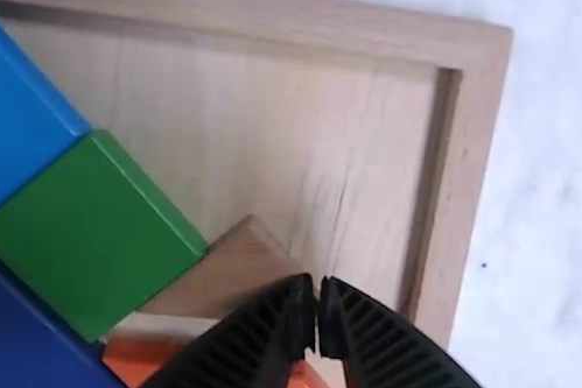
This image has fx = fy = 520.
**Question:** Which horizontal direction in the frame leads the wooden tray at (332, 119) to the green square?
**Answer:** left

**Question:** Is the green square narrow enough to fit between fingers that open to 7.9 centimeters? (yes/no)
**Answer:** yes

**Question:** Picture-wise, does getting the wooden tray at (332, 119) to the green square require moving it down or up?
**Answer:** down

